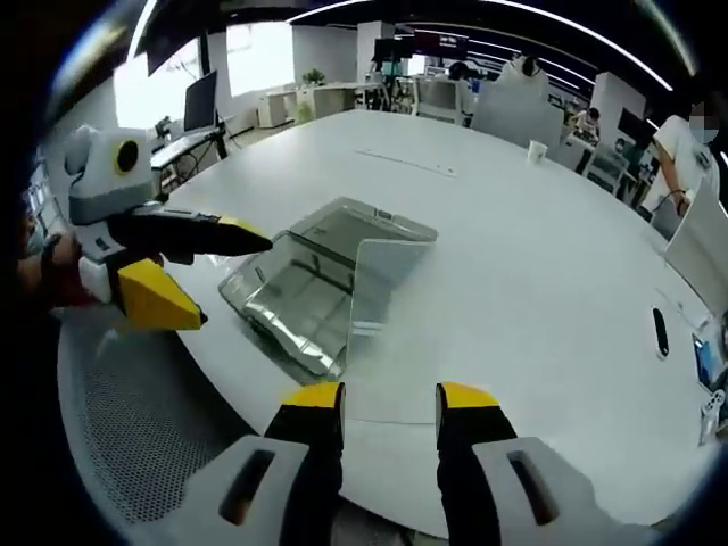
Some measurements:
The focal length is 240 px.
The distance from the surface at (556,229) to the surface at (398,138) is 55.1 centimetres.
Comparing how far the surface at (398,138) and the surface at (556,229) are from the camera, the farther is the surface at (398,138).
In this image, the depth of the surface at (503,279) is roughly 30.1 centimetres.
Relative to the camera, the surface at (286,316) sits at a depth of 25.5 centimetres.
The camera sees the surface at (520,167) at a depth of 61.5 centimetres.
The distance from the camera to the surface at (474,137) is 79.9 centimetres.
